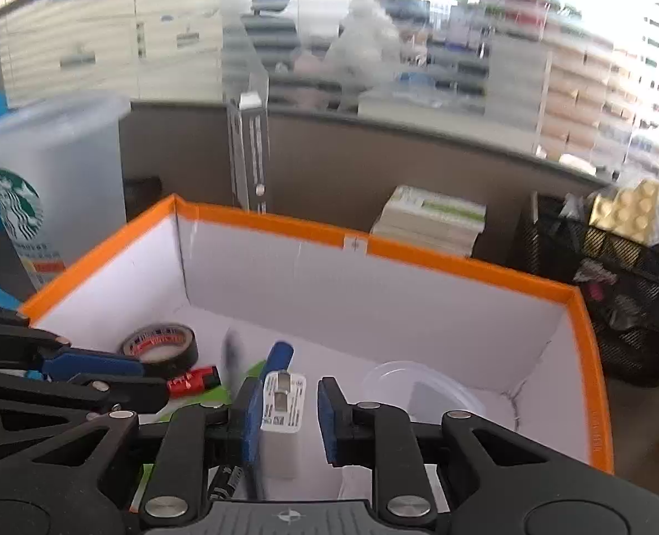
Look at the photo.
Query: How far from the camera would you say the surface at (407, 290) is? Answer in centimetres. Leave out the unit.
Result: 26.0
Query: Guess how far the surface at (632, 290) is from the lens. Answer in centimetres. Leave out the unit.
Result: 27.1
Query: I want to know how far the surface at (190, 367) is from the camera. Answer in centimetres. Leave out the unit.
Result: 27.2
